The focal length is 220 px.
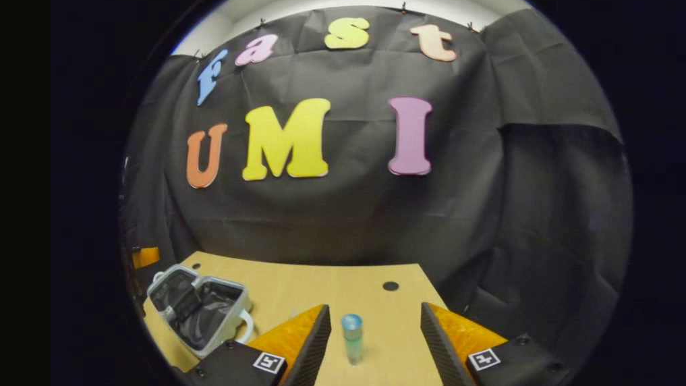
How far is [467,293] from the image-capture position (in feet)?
2.770

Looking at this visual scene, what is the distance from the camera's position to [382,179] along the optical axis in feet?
2.565

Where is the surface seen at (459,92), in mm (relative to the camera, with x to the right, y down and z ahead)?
(436, -489, 724)

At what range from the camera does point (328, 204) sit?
0.805 meters

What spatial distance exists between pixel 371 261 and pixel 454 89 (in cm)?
86.3

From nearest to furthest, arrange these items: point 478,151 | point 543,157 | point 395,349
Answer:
point 395,349 < point 543,157 < point 478,151

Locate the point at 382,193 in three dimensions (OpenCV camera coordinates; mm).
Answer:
(143, -1, 790)

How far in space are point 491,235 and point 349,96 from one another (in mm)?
869

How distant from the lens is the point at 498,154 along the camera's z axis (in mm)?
745

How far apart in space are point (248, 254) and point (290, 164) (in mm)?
456

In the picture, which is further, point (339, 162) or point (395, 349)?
point (339, 162)

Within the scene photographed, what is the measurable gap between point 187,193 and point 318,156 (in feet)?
2.127

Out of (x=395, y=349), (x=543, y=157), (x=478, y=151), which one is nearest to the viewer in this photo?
(x=395, y=349)

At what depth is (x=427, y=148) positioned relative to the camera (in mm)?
760

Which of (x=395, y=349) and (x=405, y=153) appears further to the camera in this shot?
(x=405, y=153)

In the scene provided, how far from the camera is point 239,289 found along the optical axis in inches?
20.22

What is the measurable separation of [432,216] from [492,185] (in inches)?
11.84

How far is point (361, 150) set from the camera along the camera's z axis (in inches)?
30.33

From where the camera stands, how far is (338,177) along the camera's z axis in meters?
0.786

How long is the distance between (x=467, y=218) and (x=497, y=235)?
0.196 meters

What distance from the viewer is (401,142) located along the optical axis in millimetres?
758

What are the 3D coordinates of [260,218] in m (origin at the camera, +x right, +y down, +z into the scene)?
(-0.331, 0.104, 0.835)
